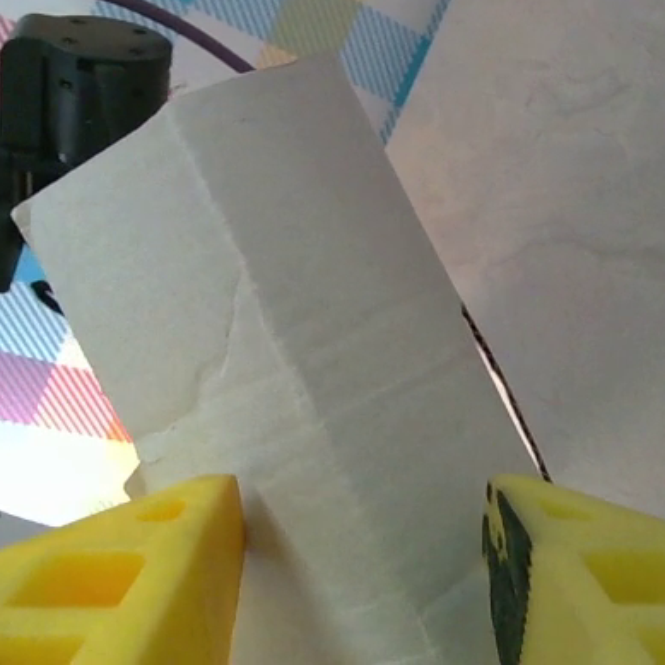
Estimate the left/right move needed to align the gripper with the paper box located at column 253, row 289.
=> left 1.7 cm
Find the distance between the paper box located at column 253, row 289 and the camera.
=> 10.6 cm
